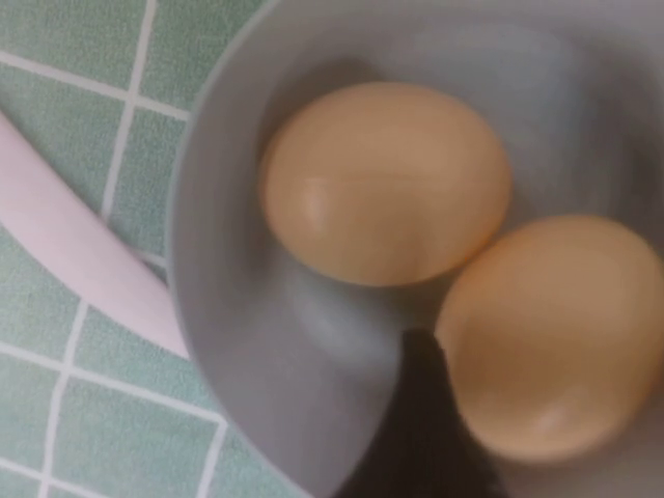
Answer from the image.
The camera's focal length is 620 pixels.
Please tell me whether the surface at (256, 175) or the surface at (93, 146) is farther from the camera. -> The surface at (93, 146).
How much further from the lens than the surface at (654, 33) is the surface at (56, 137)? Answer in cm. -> Roughly 3.3 cm.
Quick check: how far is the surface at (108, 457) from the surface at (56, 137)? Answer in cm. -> Roughly 9.3 cm.
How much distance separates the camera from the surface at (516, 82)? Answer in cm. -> Roughly 14.8 cm.
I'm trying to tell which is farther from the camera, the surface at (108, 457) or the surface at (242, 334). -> The surface at (108, 457).
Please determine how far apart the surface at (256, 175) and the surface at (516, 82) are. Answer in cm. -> Roughly 6.5 cm.
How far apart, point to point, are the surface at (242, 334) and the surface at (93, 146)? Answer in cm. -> Roughly 6.8 cm.
